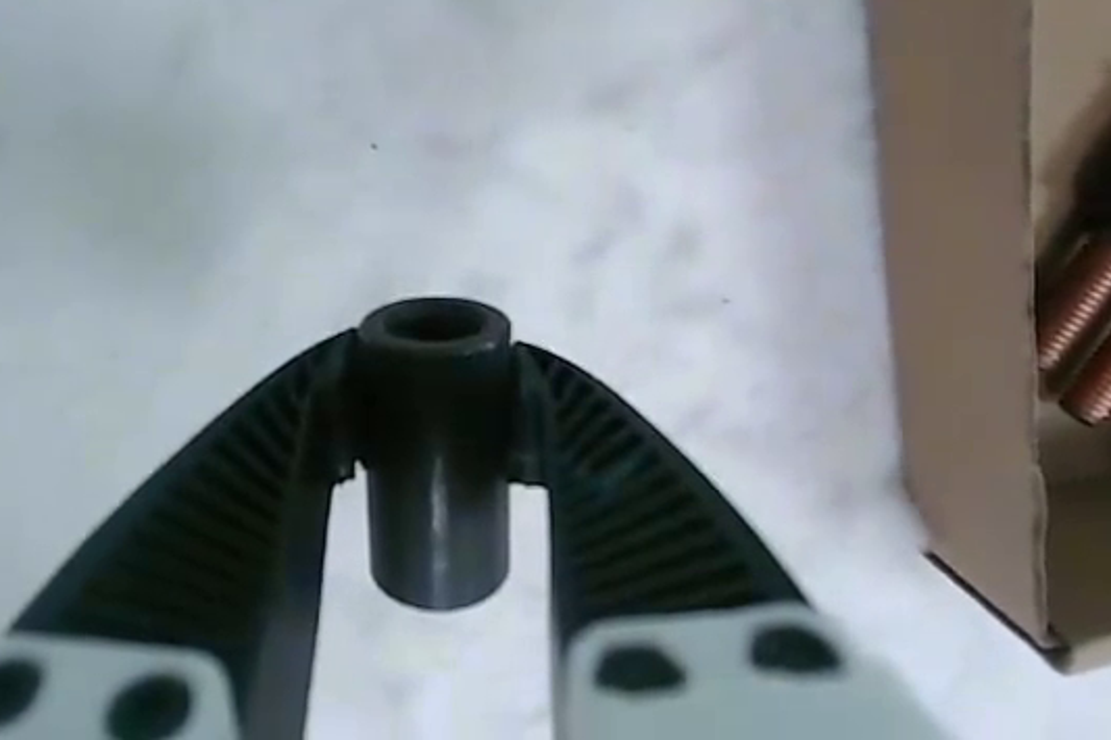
> Quick one: the box at (x=955, y=155) or the black sleeve at (x=436, y=467), which is farther out from the camera?
1) the black sleeve
2) the box
2) the box
> Quick question, how long is the black sleeve at (x=436, y=467)?
1) 2.0 centimetres
2) 1.0 centimetres
3) 4.2 centimetres
4) 8.6 centimetres
3) 4.2 centimetres
> Check whether the width of the black sleeve at (x=436, y=467) is under 4 centimetres.
1) No
2) Yes
2) Yes
